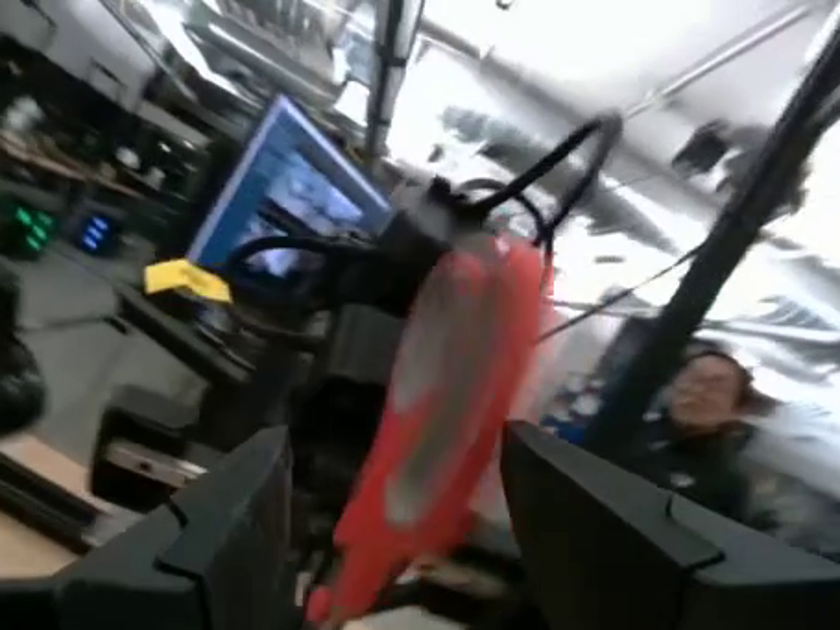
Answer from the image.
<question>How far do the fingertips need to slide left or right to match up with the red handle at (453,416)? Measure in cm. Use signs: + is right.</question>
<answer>1.6</answer>
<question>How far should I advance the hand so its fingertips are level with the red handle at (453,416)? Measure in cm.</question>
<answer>2.6</answer>
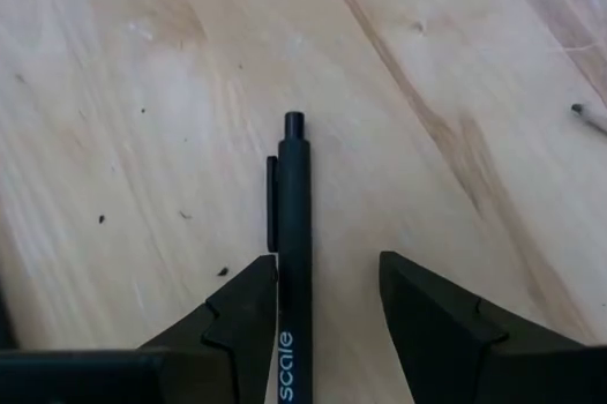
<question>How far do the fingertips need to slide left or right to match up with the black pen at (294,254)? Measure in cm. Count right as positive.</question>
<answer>-0.9</answer>
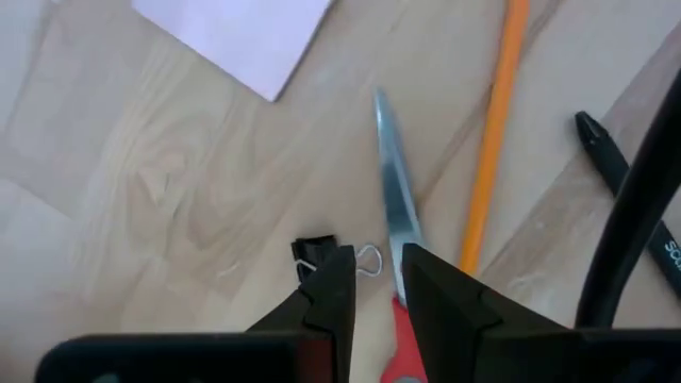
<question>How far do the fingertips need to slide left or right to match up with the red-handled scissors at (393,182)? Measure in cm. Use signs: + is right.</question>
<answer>1.3</answer>
